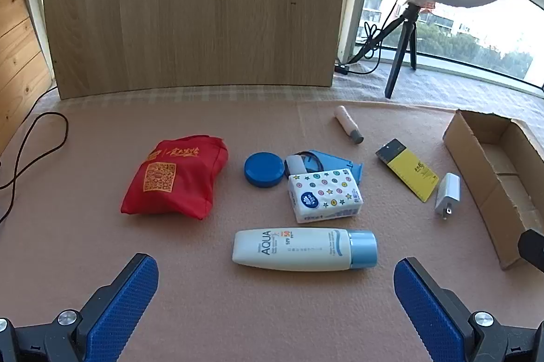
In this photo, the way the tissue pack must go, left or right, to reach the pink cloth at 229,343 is left.
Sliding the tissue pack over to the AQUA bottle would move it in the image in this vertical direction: down.
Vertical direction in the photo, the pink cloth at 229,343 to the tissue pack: up.
